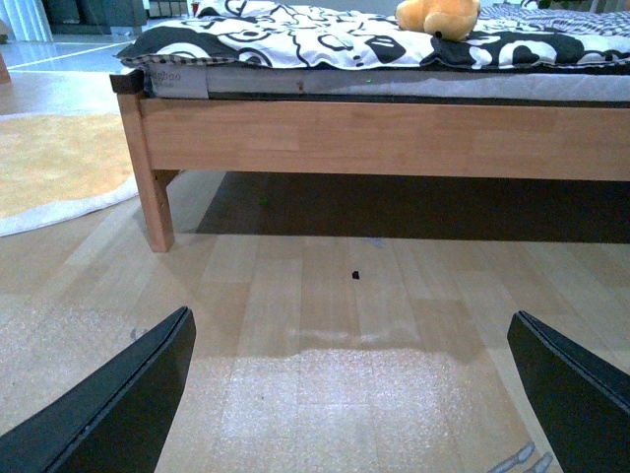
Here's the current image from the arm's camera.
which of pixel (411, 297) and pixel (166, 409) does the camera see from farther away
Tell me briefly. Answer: Pixel (411, 297), by depth.
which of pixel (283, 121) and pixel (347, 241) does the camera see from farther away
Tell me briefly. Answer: Pixel (347, 241), by depth.
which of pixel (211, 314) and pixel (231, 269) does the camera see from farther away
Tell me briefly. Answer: Pixel (231, 269), by depth.
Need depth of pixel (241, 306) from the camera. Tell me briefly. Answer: 0.867 m from the camera.
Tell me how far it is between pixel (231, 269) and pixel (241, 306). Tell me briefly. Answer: Around 0.149 m.
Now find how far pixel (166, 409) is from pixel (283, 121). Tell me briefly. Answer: About 0.801 m, straight-line.
